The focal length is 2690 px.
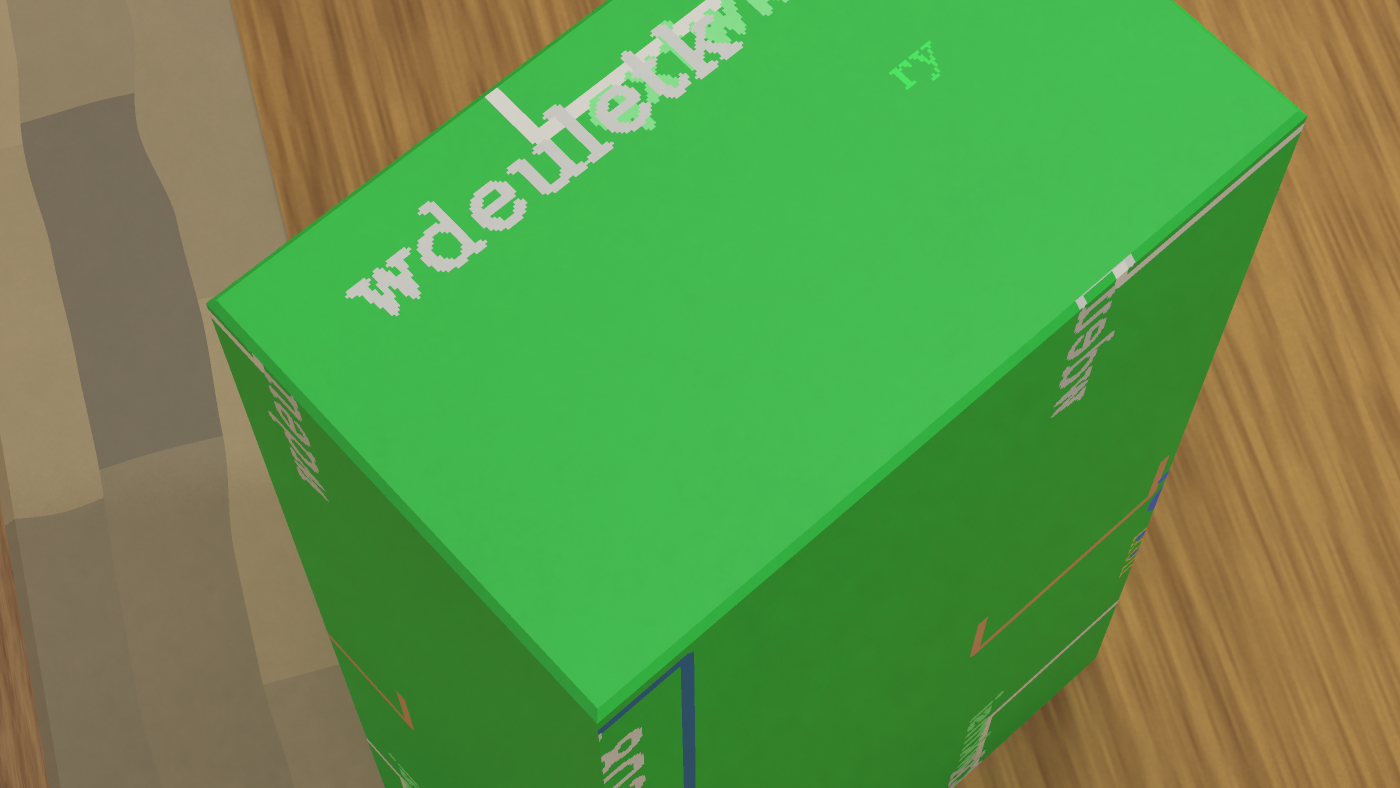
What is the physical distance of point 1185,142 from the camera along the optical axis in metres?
0.262

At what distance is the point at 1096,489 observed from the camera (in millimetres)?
320

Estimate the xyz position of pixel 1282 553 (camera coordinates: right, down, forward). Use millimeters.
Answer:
(90, 25, 416)

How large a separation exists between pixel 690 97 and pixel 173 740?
17.9 cm

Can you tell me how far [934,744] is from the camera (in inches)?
14.31

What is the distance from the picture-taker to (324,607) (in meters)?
0.326

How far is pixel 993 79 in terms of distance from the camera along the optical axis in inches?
10.46

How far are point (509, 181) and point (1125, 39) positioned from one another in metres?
0.063

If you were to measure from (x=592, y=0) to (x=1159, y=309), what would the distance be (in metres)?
0.202

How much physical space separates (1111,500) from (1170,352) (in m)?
0.039

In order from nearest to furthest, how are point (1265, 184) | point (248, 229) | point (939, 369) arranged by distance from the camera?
point (939, 369) → point (1265, 184) → point (248, 229)

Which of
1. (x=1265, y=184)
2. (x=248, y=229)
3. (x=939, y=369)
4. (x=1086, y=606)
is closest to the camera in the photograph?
(x=939, y=369)

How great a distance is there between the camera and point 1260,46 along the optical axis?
456mm

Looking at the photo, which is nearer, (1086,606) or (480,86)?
(1086,606)

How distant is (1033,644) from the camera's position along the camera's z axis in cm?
36.3

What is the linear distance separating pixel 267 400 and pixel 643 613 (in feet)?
0.156

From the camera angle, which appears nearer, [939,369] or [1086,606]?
[939,369]

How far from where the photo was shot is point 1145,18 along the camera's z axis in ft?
0.881

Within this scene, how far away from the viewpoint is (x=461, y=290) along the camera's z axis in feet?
0.839

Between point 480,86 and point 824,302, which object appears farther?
point 480,86

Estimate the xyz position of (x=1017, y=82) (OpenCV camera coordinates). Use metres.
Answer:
(0.031, -0.031, 0.265)

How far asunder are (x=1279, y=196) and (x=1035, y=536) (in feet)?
0.489

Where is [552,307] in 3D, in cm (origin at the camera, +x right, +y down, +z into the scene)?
(-1.4, -0.8, 25.5)
